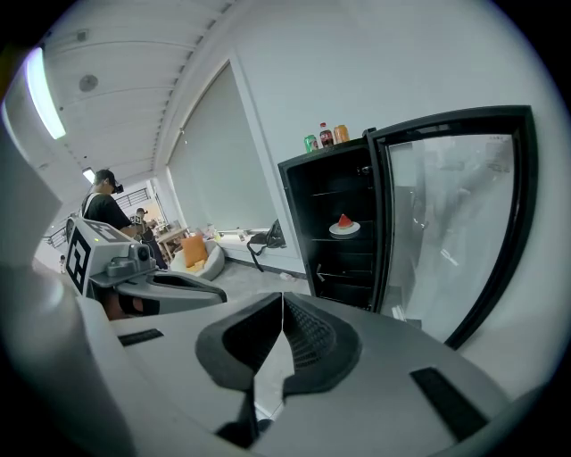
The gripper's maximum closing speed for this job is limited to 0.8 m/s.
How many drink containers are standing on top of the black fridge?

There are three drink containers on top of the fridge.

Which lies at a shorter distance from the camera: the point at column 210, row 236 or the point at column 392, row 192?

The point at column 392, row 192

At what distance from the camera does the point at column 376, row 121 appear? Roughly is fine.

19 inches

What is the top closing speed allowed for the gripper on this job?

The gripper's closing speed is limited to 0.8 m/s.

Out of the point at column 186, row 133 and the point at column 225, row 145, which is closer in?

The point at column 225, row 145

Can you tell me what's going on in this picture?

A gripper is in front of an open black fridge with a plate holding something red inside and drinks on top, while people stand in the room to the left.

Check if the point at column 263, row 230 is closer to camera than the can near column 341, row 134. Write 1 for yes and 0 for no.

0

